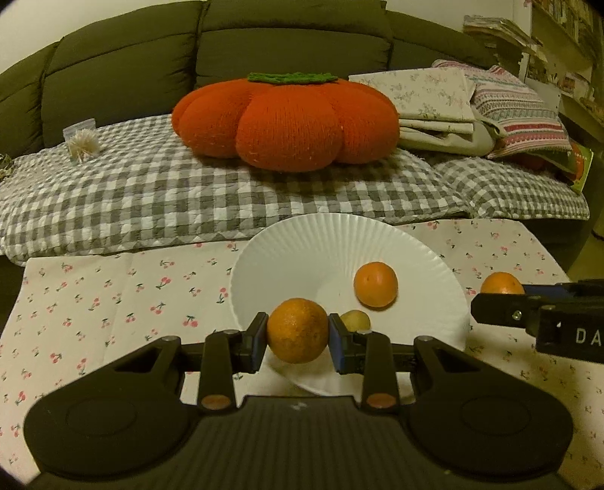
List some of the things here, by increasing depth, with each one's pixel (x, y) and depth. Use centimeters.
white plate: [316, 258]; 29.1 cm
orange pumpkin pillow: [295, 122]; 30.2 cm
checkered blanket: [145, 189]; 32.0 cm
checkered blanket: [491, 189]; 41.6 cm
folded floral fabric: [458, 128]; 47.1 cm
folded floral fabric: [481, 141]; 48.0 cm
folded floral fabric: [445, 94]; 49.3 cm

